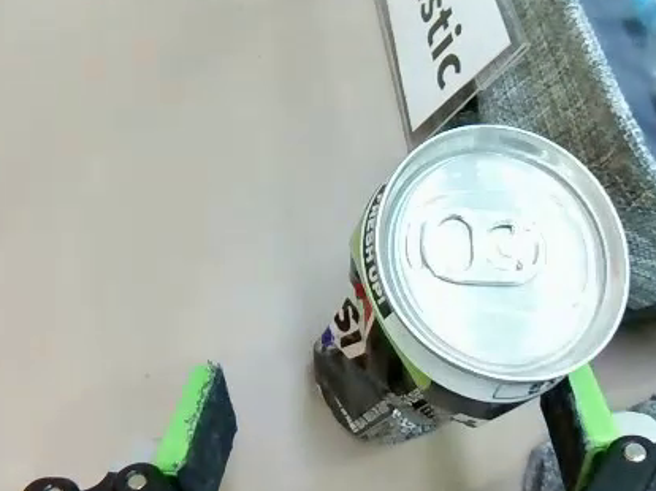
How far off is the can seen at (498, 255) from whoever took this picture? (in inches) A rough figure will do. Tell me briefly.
The can seen at (498, 255) has a depth from the camera of 4 inches.
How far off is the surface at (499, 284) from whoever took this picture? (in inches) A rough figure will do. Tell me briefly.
The surface at (499, 284) has a depth from the camera of 4 inches.
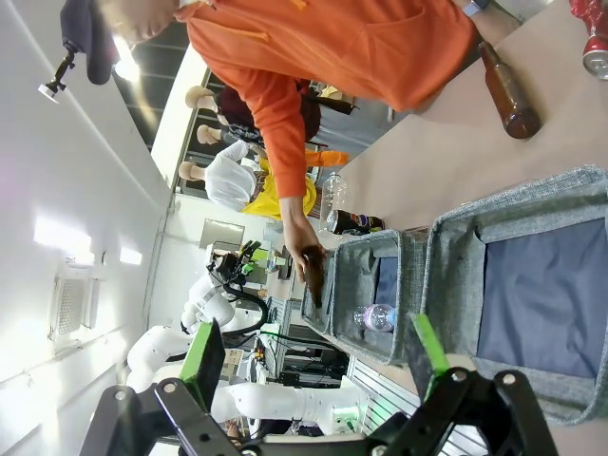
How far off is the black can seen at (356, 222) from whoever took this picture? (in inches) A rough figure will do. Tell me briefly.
The black can seen at (356, 222) has a depth from the camera of 31 inches.
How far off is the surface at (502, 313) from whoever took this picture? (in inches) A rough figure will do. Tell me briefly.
The surface at (502, 313) has a depth from the camera of 15 inches.
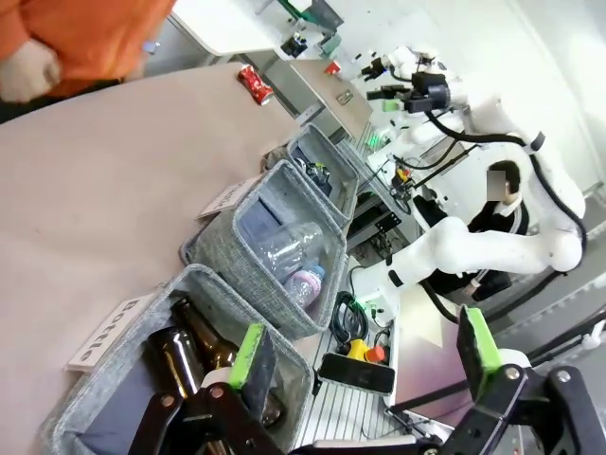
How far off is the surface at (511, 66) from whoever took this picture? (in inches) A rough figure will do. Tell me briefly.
The surface at (511, 66) has a depth from the camera of 92 inches.
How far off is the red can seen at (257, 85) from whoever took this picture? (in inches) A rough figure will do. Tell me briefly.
The red can seen at (257, 85) has a depth from the camera of 36 inches.
